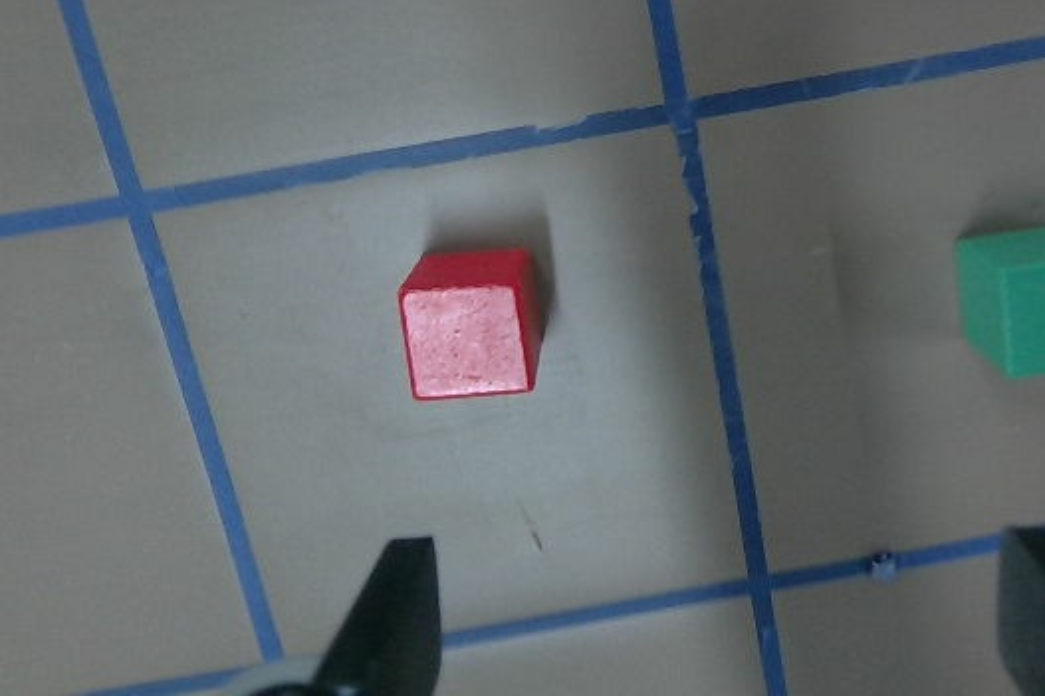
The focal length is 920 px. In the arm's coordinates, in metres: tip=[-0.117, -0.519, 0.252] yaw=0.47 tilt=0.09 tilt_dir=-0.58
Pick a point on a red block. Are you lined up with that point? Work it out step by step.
Red block: pixel (468, 304)
Going straight down, the gripper lands at: (643, 239)
Gap right in the picture ≈ -0.073 m
Gap up in the picture ≈ -0.013 m
Picture right, in the arm's axes = (cos(yaw), sin(yaw)) = (cos(0.47), sin(0.47)) = (0.892, 0.453)
Picture up, in the arm's axes = (-sin(yaw), cos(yaw)) = (-0.453, 0.892)
Move = gap right × picture right + gap up × picture up = -0.073 × (0.892, 0.453) + (-0.013) × (-0.453, 0.892) = (-0.059, -0.045) m
Goal = tip + move = (-0.117, -0.519) + (-0.059, -0.045) = (-0.176, -0.564) m
Distance to move = √((-0.059)² + (-0.045)²) = 0.074 m
Lined up (within 0.02 m)? 0.074 ≥ 0.02, so no
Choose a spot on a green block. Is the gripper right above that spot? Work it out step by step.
Green block: pixel (1042, 314)
Going straight down, the gripper lands at: (643, 239)
Gap right in the picture ≈ 0.162 m
Gap up in the picture ≈ -0.026 m
Picture right, in the arm's axes = (cos(yaw), sin(yaw)) = (cos(0.47), sin(0.47)) = (0.892, 0.453)
Picture up, in the arm's axes = (-sin(yaw), cos(yaw)) = (-0.453, 0.892)
Move = gap right × picture right + gap up × picture up = 0.162 × (0.892, 0.453) + (-0.026) × (-0.453, 0.892) = (0.156, 0.050) m
Goal = tip + move = (-0.117, -0.519) + (0.156, 0.050) = (0.039, -0.469) m
Distance to move = √(0.156² + 0.050²) = 0.164 m
Lined up (within 0.02 m)? 0.164 ≥ 0.02, so no
